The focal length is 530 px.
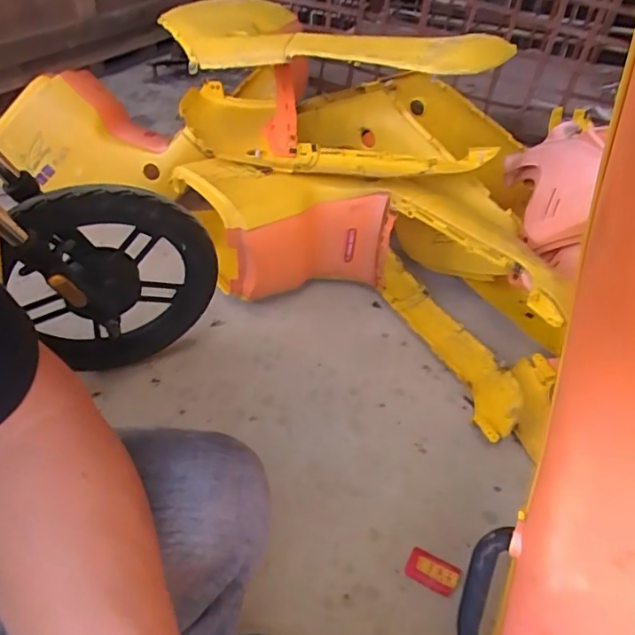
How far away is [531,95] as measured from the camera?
4.457ft

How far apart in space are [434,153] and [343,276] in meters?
0.334

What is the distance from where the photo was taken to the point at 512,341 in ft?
4.138

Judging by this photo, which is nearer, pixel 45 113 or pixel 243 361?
pixel 243 361

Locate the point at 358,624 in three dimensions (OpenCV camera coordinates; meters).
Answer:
(0.056, 0.418, 0.730)

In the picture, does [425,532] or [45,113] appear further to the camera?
[45,113]

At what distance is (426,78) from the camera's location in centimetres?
124.9

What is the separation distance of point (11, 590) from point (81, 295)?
1.860ft

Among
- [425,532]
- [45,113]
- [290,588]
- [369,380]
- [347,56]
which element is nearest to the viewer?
[290,588]

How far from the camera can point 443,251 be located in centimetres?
124.4

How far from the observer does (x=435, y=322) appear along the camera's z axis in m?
1.191

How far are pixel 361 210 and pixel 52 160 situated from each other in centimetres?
82.1

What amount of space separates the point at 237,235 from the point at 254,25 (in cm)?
52.5

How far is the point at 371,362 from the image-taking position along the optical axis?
3.581 feet

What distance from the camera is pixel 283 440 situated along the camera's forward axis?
3.084 ft

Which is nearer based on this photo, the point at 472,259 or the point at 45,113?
the point at 472,259

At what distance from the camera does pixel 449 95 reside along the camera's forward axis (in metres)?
1.244

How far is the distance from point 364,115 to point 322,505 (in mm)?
844

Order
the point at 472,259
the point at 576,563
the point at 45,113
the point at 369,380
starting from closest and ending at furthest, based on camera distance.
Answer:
the point at 576,563 → the point at 369,380 → the point at 472,259 → the point at 45,113

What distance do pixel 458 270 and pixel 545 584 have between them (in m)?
0.936

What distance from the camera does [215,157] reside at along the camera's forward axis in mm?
1177

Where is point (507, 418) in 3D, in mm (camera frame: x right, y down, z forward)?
(348, 184, 986)

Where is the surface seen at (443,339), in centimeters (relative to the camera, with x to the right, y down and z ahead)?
(27.3, 4.6, 115.9)
